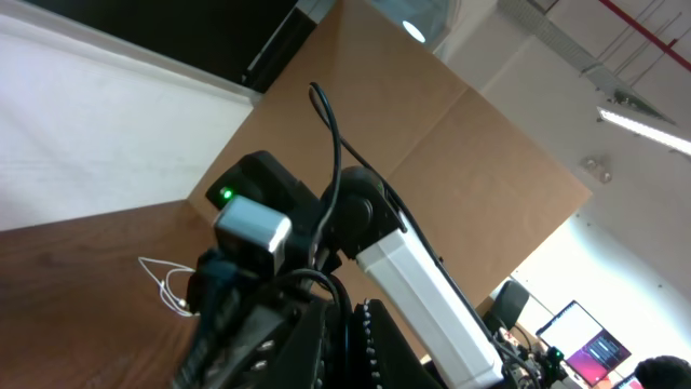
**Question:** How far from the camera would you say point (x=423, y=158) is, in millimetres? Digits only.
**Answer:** 924

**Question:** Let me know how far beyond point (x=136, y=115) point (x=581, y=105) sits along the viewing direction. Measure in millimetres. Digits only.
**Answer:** 2559

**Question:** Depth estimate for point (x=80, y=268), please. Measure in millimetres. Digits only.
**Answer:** 645

